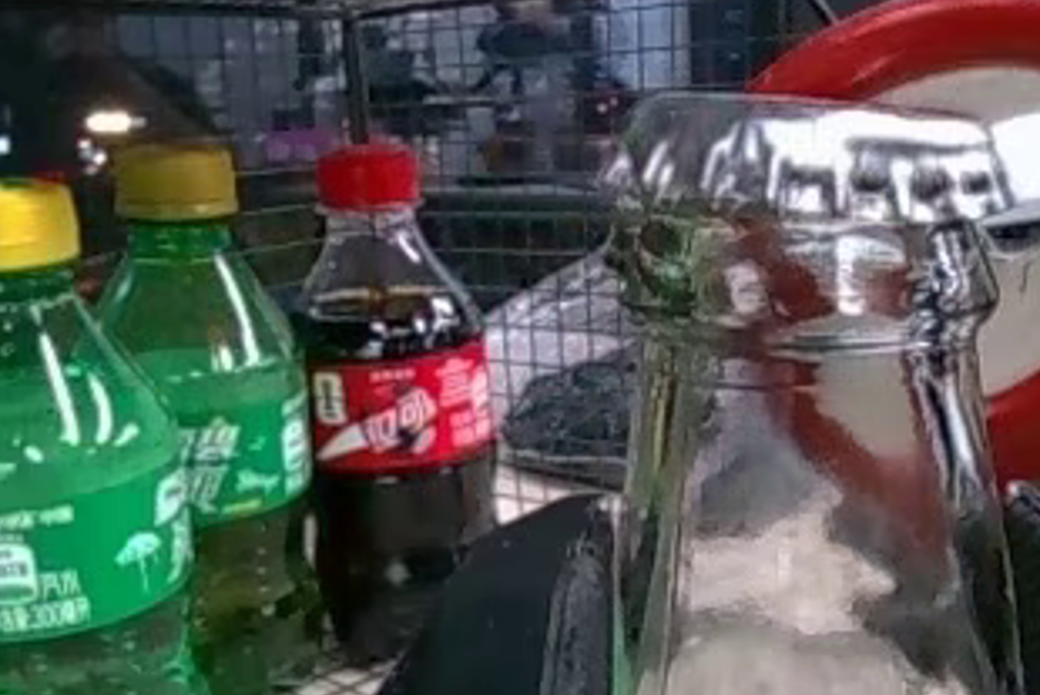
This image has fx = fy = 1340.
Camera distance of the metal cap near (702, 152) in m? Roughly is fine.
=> 0.09m.
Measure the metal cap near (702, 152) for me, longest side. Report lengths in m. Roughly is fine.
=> 0.03m.
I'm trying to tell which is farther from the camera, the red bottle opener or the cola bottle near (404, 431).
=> The cola bottle.
